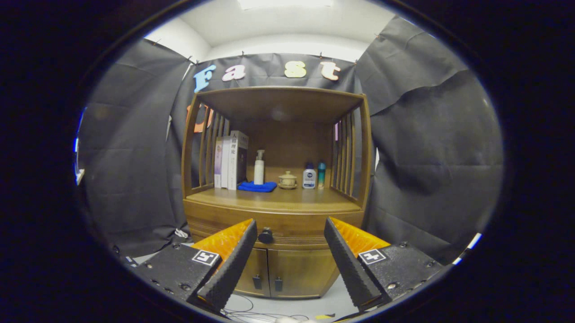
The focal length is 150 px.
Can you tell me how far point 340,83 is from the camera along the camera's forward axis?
104.6 cm

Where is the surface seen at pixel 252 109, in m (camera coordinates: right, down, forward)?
(-0.160, -0.253, 0.537)

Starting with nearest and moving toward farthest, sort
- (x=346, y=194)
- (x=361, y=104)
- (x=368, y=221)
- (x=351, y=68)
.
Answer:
(x=361, y=104)
(x=346, y=194)
(x=368, y=221)
(x=351, y=68)

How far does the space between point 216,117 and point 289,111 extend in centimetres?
32.1

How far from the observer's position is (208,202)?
352 mm

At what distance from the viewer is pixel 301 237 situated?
343 mm

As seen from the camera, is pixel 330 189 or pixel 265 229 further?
pixel 330 189

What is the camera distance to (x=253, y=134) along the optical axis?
2.279 feet

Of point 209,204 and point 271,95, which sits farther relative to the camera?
point 271,95

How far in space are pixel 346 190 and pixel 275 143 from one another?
1.353 feet

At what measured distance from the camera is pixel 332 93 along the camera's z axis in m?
0.380

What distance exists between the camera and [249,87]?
1.221ft

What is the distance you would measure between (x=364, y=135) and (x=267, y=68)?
3.793ft

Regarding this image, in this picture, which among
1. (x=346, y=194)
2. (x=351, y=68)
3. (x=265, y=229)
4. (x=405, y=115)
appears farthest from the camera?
(x=351, y=68)

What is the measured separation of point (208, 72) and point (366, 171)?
157.8 centimetres

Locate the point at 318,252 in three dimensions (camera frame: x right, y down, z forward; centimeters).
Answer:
(7.9, 29.6, 33.9)

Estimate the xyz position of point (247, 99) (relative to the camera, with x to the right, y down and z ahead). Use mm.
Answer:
(-152, -257, 440)

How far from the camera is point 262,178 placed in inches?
25.92

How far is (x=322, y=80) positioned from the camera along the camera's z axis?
3.394 feet

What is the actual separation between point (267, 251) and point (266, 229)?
0.098 m

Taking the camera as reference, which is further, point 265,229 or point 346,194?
point 346,194

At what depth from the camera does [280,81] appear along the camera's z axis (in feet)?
3.297

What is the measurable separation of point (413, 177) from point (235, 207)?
0.824 meters
